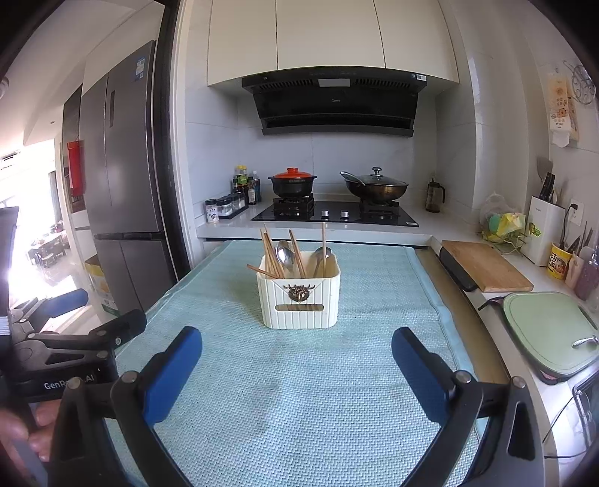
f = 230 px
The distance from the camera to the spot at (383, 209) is 102 centimeters.
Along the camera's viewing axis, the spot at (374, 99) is 93 centimeters out.
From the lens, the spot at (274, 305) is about 45 centimeters away.
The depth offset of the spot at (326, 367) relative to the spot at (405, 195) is -90 centimeters.
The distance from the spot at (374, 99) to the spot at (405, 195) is 62 centimeters.
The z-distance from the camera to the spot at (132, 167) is 86 centimeters.
